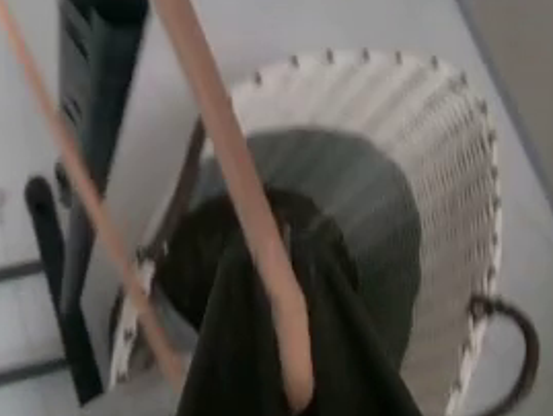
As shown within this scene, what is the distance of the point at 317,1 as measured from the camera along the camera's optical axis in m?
1.232

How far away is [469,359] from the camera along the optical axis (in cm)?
60.6

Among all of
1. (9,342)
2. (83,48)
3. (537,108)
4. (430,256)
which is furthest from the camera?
(537,108)

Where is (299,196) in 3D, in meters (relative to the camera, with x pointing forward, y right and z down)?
(0.931, 0.029, -0.014)

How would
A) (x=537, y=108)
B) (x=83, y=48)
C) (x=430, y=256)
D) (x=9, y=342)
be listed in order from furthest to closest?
(x=537, y=108), (x=9, y=342), (x=430, y=256), (x=83, y=48)

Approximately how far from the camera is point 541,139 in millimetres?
1257

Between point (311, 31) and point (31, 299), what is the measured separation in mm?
664

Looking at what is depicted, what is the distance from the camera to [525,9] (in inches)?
48.66

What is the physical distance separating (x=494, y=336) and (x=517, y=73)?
481mm

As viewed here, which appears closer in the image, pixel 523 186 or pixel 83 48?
pixel 83 48

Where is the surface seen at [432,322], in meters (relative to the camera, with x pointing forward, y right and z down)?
(0.705, 0.162, 0.121)

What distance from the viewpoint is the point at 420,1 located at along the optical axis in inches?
51.60

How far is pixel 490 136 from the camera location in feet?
2.288

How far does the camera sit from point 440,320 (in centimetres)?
68.7

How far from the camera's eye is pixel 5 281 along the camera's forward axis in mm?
906

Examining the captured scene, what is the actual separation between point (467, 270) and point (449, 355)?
0.091m

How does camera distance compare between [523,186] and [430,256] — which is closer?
[430,256]

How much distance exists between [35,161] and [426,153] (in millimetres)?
563

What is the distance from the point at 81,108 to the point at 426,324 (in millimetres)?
492

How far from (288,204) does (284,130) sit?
19.0cm

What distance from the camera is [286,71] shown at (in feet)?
2.063

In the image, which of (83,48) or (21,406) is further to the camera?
(21,406)

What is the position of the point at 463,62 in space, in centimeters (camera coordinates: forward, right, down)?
(130.4, 34.5, -26.7)
